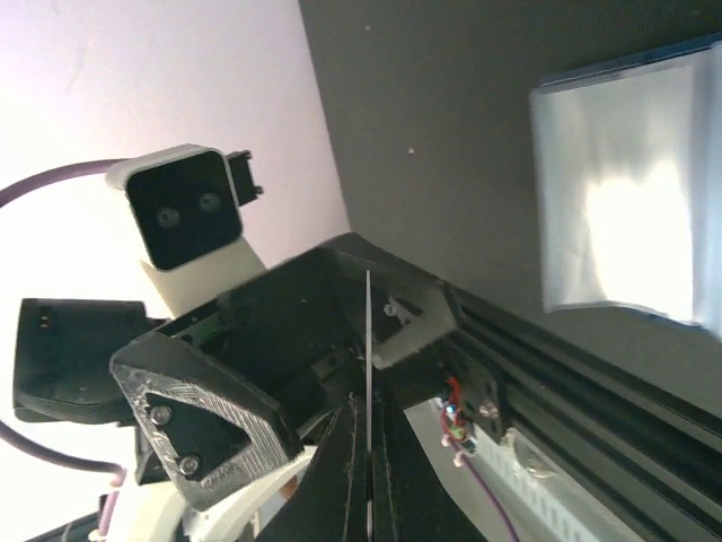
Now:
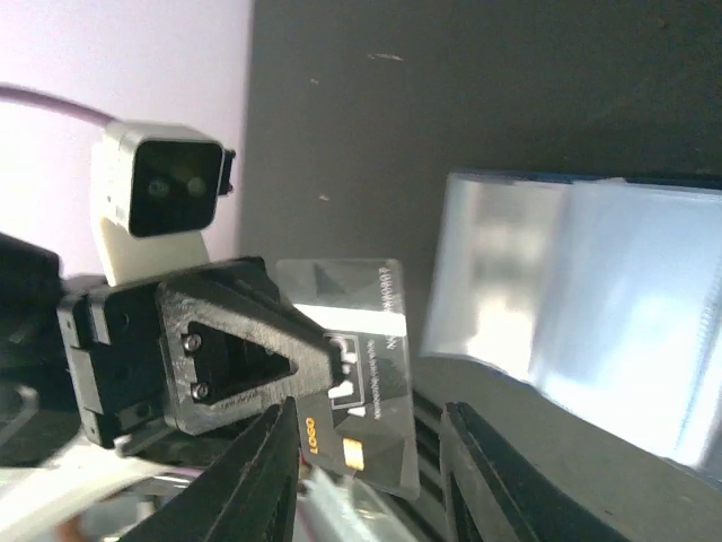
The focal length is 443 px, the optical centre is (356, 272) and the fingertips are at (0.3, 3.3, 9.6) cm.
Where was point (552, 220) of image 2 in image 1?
[688, 108]
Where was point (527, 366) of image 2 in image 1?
[693, 306]
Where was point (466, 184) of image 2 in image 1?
[554, 98]
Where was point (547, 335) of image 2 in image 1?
[711, 263]
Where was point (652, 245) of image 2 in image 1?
out of view
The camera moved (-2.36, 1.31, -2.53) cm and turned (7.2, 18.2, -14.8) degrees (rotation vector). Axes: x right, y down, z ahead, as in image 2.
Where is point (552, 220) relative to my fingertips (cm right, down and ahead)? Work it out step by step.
In image 1: (688, 108)
Lens distortion: small
Corrected for the turn = (688, 108) rotated by (-7.2, -18.2, 14.8) degrees = (519, 246)
Shift in x = 519 - 552 = -33 px
Pixels from centre = 519 - 356 = 163 px
Depth = (focal length · move right - pixels from centre · move ahead) / shift = (443 · (-2.36) - 163 · (-2.53)) / (-33) = (-1045.48 - (-412.39)) / (-33) = -633.09 / (-33) = 19.2 cm
Right of the camera = (x - centre x) · depth / focal length = (552 - 356) · 19.2 / 443 = 8.5 cm
Down from the camera = (y - centre y) · depth / focal length = (220 - 272) · 19.2 / 443 = -2.3 cm
Offset = (right, down, depth) - fingertips = (8.5, -2.3, 19.2) - (0.3, 3.3, 9.6) = (8.2, -5.6, 9.6) cm
If I closed now, would that point be between the fingertips? no
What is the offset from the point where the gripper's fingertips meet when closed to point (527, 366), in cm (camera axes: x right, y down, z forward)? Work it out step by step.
In image 1: (693, 306)
Lens distortion: small
Corrected for the turn = (693, 306) rotated by (-7.2, -18.2, 14.8) degrees = (493, 411)
Shift in y = 411 - 366 = 45 px
Pixels from centre = 411 - 272 = 139 px
Depth = (focal length · move down - pixels from centre · move ahead) / shift = (443 · 1.31 - 139 · (-2.53)) / 45 = (580.33 - (-351.67)) / 45 = 932 / 45 = 20.7 cm
Right of the camera = (x - centre x) · depth / focal length = (527 - 356) · 20.7 / 443 = 8.0 cm
Down from the camera = (y - centre y) · depth / focal length = (366 - 272) · 20.7 / 443 = 4.4 cm
Offset = (right, down, depth) - fingertips = (8.0, 4.4, 20.7) - (0.3, 3.3, 9.6) = (7.7, 1.1, 11.1) cm
If I closed now, would that point be between the fingertips? no
